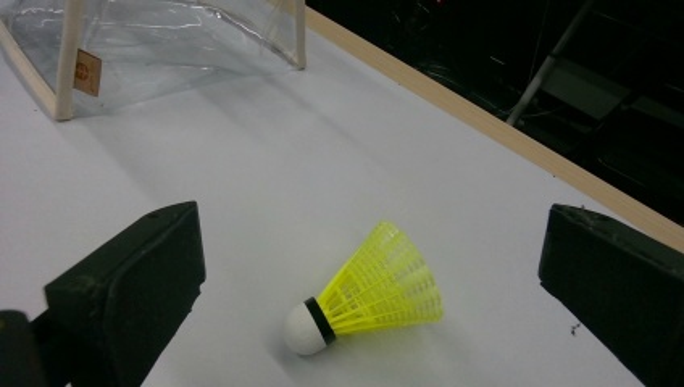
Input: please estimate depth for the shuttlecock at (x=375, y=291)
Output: 179mm
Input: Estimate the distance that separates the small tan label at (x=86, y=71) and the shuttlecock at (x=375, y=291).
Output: 271mm
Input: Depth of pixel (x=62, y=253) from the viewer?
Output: 205mm
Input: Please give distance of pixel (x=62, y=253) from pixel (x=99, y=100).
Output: 157mm
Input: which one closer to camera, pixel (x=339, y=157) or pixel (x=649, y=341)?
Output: Pixel (x=649, y=341)
